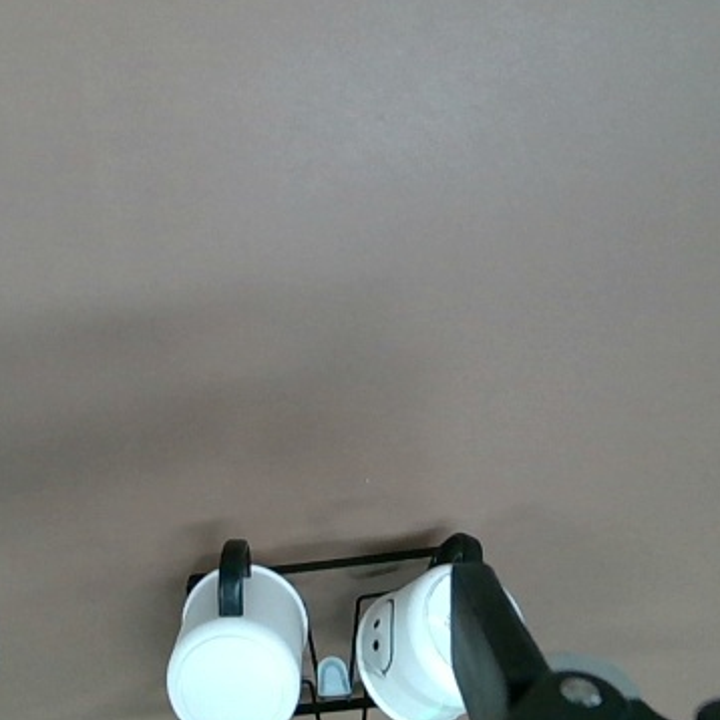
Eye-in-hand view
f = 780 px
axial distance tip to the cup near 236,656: 30 cm.
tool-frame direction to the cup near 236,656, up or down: Down.
